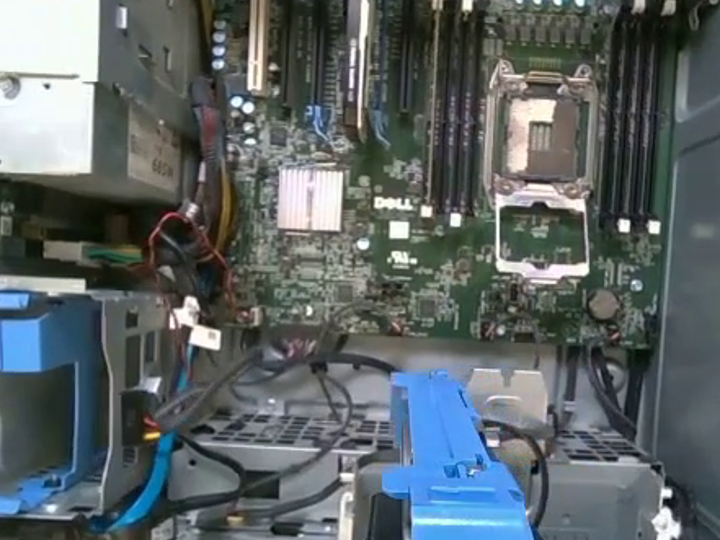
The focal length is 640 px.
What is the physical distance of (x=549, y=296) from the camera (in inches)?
17.65

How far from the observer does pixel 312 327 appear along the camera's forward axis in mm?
458

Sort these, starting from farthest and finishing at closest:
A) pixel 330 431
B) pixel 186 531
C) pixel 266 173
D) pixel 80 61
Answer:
pixel 266 173
pixel 330 431
pixel 186 531
pixel 80 61

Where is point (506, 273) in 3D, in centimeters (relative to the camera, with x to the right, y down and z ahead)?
(10.5, 0.3, 45.1)

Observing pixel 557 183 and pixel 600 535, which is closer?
pixel 600 535

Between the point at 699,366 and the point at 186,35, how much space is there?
38.7 cm

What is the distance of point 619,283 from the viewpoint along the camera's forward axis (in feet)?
1.460

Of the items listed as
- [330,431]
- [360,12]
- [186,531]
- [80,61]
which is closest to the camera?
[80,61]

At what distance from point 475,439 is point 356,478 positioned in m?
0.196

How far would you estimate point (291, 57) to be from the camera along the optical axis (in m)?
0.457

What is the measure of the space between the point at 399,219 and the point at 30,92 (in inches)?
9.21

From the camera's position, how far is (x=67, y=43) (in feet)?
1.045

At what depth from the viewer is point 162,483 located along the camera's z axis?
1.123ft

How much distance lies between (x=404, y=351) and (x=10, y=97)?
0.926 ft

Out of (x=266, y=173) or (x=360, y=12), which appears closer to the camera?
(x=360, y=12)

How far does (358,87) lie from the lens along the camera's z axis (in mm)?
384

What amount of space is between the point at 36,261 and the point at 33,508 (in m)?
0.132

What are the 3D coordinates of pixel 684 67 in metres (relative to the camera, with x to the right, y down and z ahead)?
(0.225, -0.140, 0.439)

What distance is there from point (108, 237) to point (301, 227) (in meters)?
0.132

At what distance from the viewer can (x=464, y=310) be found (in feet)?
1.484

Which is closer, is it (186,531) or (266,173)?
(186,531)

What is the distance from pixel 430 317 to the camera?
0.454 meters

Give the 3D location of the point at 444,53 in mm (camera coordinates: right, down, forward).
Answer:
(59, -149, 449)
